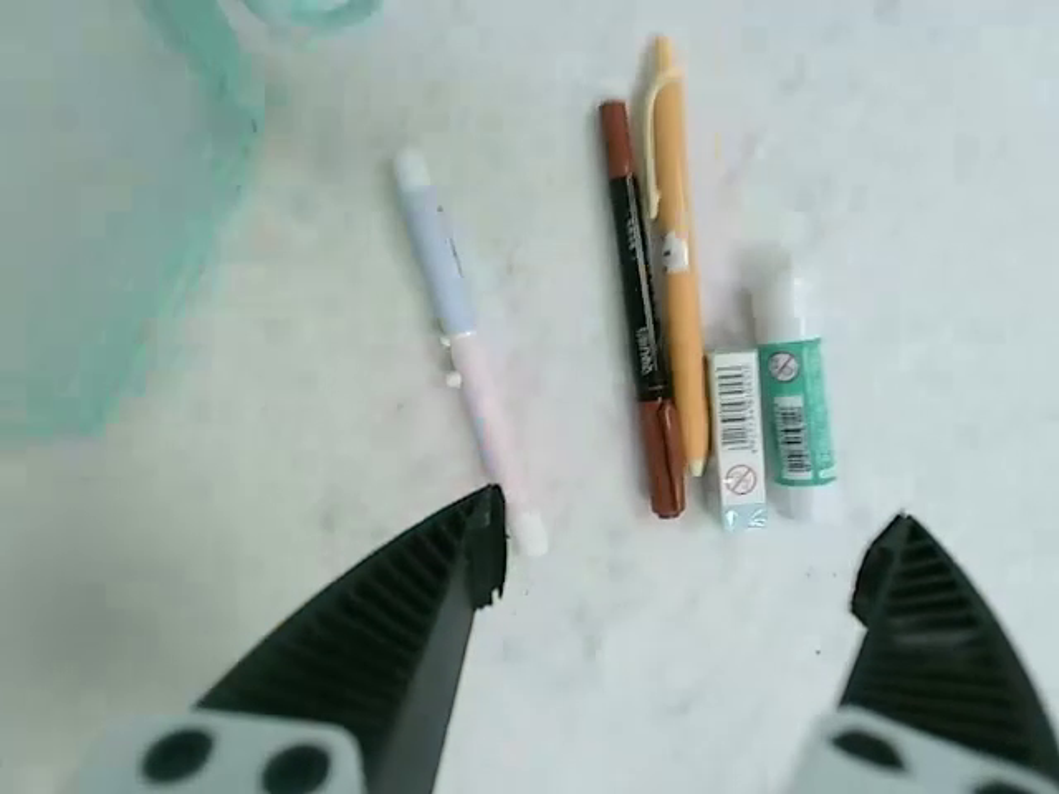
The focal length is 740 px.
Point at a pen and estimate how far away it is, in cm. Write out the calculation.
Position in the image: (659, 425)
Opposite edges: (615, 102), (672, 516)
Span in pixels = √((672 - 615)² + (516 - 102)²) = 418 px
Actual span ≈ 13.8 cm
Distance = focal length × actual span / span in pixels = 740 × 13.8 / 418 = 24.4 cm
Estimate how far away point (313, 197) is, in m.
0.246
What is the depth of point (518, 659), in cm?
26.2
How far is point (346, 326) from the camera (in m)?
0.250
